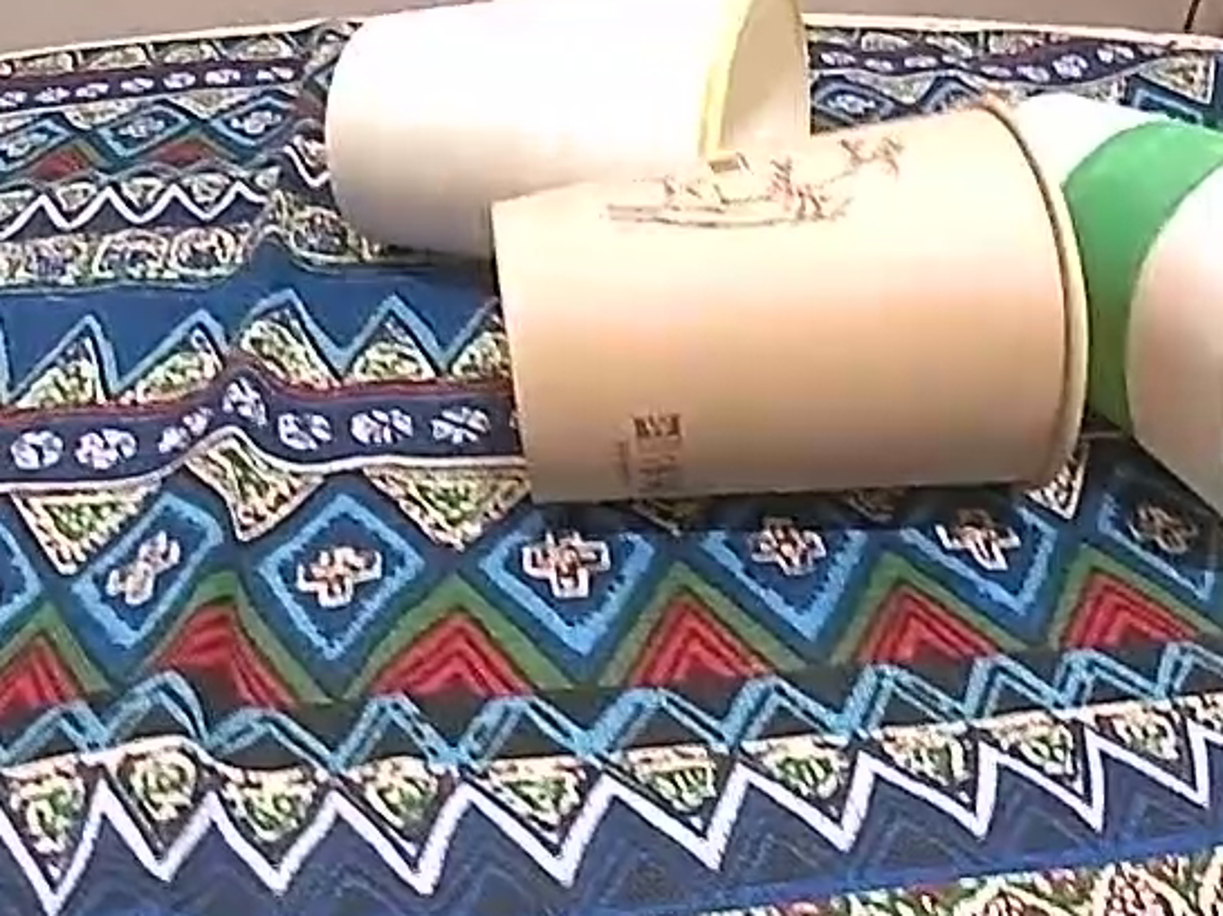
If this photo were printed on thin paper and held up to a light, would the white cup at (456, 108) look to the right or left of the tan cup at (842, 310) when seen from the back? Right.
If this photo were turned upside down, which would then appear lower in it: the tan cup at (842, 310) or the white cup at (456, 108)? The white cup.
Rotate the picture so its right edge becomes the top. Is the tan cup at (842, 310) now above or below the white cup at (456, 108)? Above.
